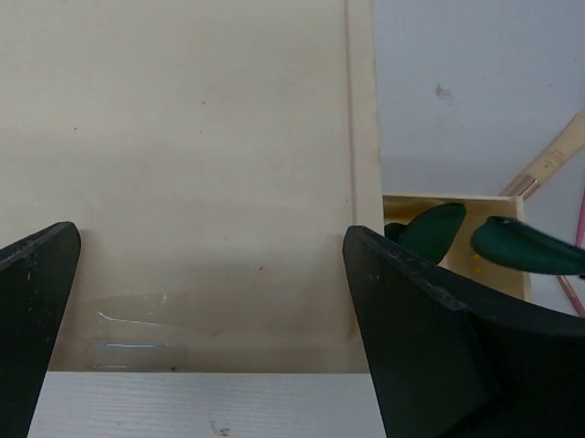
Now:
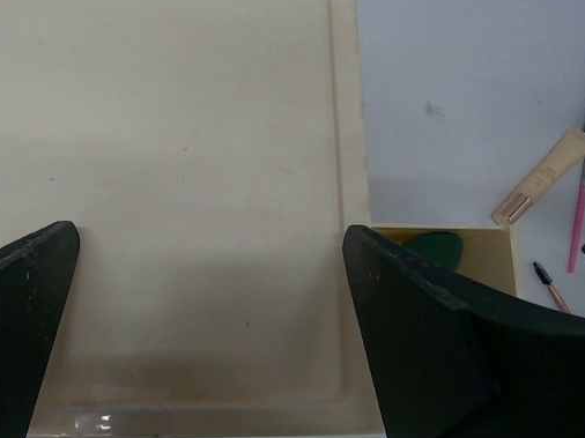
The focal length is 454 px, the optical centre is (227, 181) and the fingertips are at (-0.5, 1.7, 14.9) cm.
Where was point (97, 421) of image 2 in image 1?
[117, 353]
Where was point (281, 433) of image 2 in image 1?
[288, 371]
